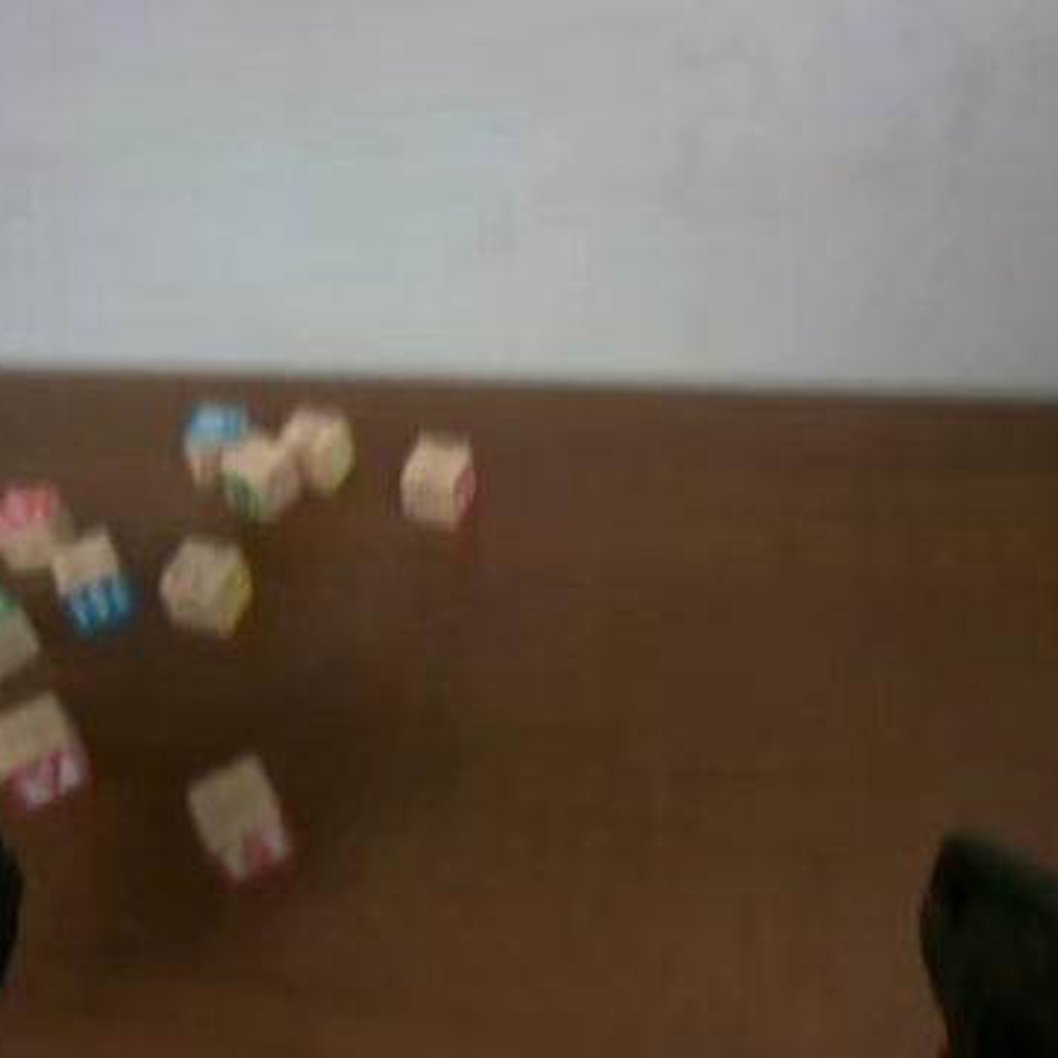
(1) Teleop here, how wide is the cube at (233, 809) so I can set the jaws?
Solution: Roughly 3.2 cm
